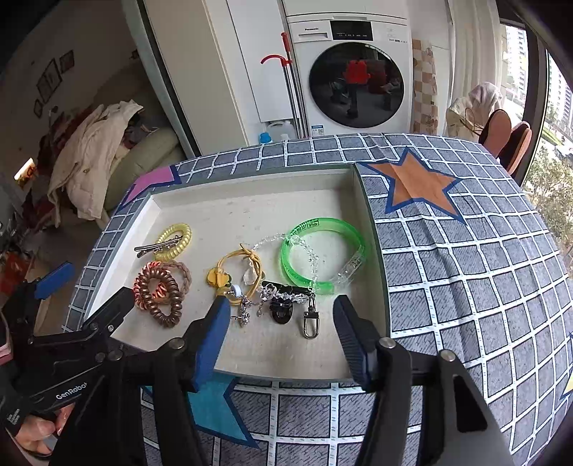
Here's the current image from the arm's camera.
Operator: What's the 3D distance pixel (109, 159) to pixel (354, 170) (mm)? No need to be exact. Number only.
Robot: 1044
Operator: Along the viewing direction, how far away is pixel (199, 159) (mm)? No need to be exact. Number only.
Robot: 376
Operator: in the picture how much farther away pixel (354, 170) is than pixel (265, 373)
Answer in mm. No need to be exact. Number only.
Robot: 78
Operator: What's the straight distance from pixel (199, 159) over to pixel (287, 371) (mm)? No need to be exact. Number only.
Robot: 381
Operator: is pixel (109, 159) closer than 2000 mm to the camera
Robot: yes
Operator: Need the farther of pixel (234, 105) and pixel (277, 241) from the camera.
Robot: pixel (234, 105)
Operator: Please tell me the depth of pixel (287, 371) as seen from the camera. Answer in mm. No need to be exact. Number only.
Robot: 141
